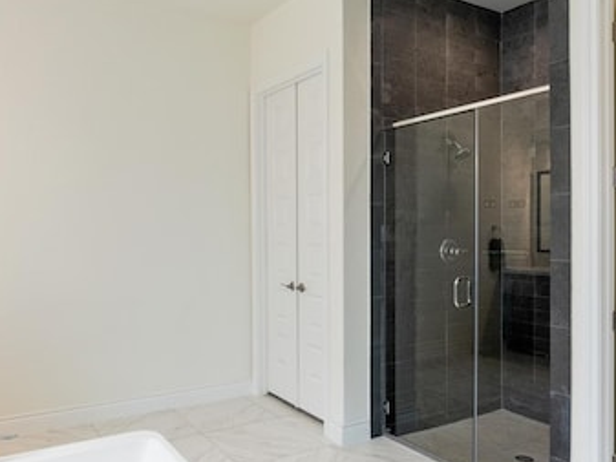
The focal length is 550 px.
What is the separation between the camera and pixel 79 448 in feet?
6.07

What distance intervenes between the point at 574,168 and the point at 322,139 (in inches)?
62.9

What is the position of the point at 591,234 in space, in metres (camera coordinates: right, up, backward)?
(1.16, -0.02, -2.33)

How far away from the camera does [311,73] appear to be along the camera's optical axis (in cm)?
363

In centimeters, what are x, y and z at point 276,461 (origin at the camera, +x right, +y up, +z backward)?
(-18, -131, -309)

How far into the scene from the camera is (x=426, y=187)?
11.1 feet

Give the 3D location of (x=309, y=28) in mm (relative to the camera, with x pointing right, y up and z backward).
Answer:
(4, 1334, -3608)

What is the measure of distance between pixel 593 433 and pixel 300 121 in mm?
2490

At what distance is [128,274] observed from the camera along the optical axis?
3.74m

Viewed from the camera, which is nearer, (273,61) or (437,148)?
(437,148)

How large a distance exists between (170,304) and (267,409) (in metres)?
1.03

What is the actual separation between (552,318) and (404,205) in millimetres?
1227

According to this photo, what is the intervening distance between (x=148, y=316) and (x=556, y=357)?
2.59m

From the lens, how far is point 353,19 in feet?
11.0

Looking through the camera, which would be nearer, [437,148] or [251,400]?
[437,148]

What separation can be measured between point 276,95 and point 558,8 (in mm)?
2064

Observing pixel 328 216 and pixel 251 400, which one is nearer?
pixel 328 216

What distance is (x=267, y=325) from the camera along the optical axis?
420cm

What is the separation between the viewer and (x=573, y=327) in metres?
2.40

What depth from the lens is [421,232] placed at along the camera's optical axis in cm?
344

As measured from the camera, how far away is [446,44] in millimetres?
3814
